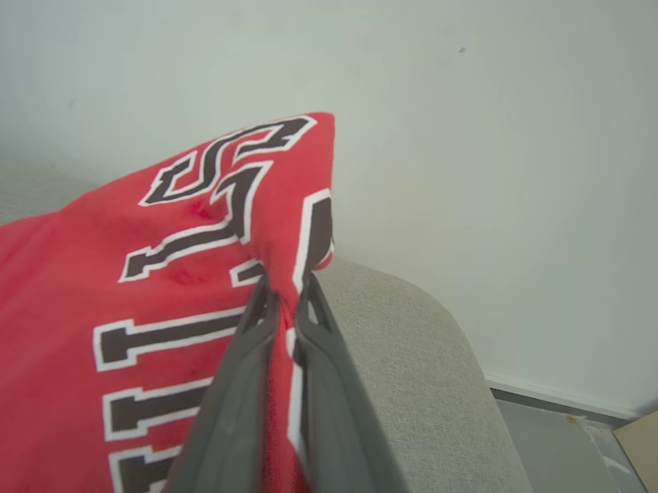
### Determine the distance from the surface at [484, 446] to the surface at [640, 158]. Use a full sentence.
The surface at [484, 446] and the surface at [640, 158] sit about 405 mm from each other.

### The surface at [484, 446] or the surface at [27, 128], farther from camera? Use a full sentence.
Between the surface at [484, 446] and the surface at [27, 128], the object deeper in the scene is the surface at [27, 128].

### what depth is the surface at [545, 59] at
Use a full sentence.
The estimated depth of the surface at [545, 59] from the camera is 360 mm.

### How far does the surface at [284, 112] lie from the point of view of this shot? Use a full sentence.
The estimated depth of the surface at [284, 112] from the camera is 382 mm.

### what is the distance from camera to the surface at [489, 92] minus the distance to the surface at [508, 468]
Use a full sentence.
The depth of the surface at [489, 92] exceeds that of the surface at [508, 468] by 156 mm.

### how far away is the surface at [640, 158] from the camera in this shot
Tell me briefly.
The surface at [640, 158] sits 420 mm from the camera.

